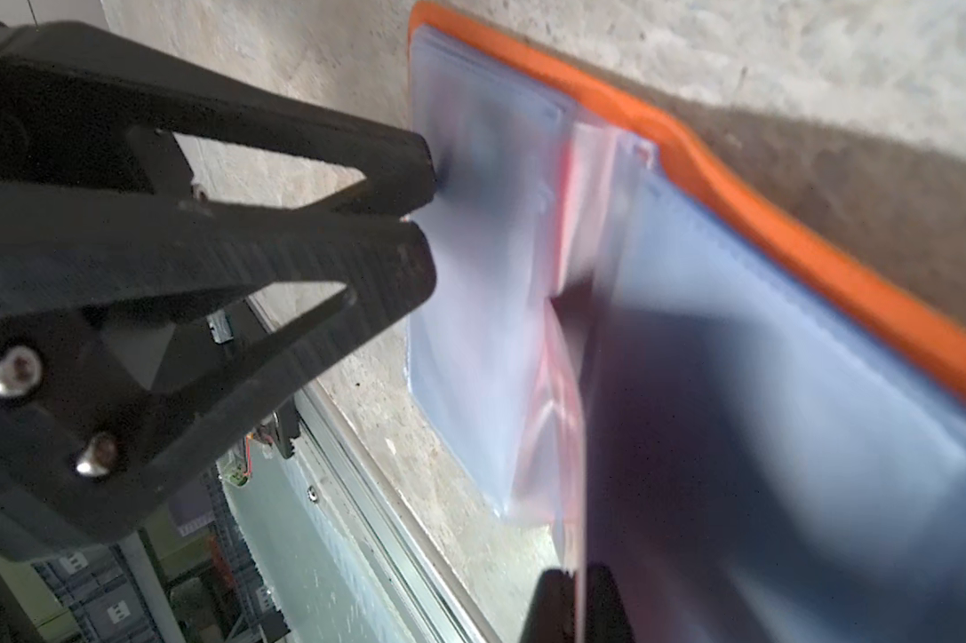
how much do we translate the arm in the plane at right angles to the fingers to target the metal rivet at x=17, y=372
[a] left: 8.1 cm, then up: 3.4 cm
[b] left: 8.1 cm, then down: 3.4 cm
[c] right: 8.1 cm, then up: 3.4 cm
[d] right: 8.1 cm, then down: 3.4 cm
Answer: a
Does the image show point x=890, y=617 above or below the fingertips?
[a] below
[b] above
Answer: a
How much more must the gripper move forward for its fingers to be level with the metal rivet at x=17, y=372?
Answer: 1.2 cm
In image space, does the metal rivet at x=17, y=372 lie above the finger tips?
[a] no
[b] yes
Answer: b
